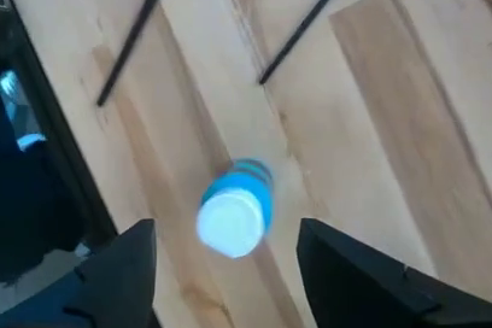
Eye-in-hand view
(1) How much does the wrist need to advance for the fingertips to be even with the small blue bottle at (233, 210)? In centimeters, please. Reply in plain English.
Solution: Looking down the gripper's axis, the fingertips are behind the small blue bottle at (233, 210) by 4.6 cm.
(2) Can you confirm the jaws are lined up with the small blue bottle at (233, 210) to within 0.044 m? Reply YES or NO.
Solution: YES.
